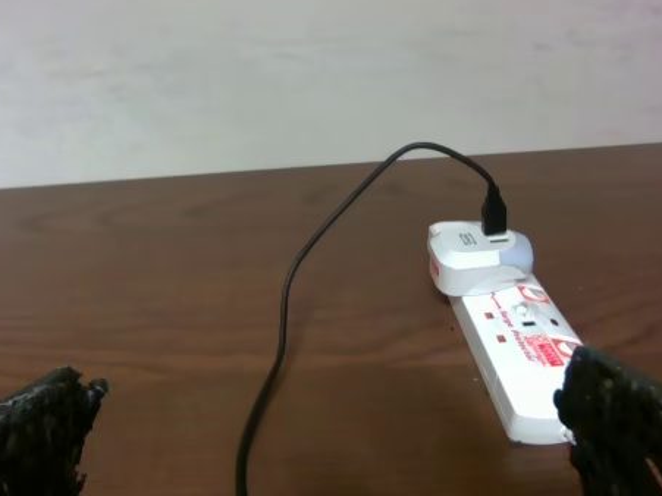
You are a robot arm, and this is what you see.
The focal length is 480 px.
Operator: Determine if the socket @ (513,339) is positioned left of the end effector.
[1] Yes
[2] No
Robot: 2
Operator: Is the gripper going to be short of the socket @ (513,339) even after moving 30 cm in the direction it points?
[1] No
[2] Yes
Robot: 1
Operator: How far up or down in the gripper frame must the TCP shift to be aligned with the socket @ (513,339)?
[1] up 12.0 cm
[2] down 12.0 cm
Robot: 2
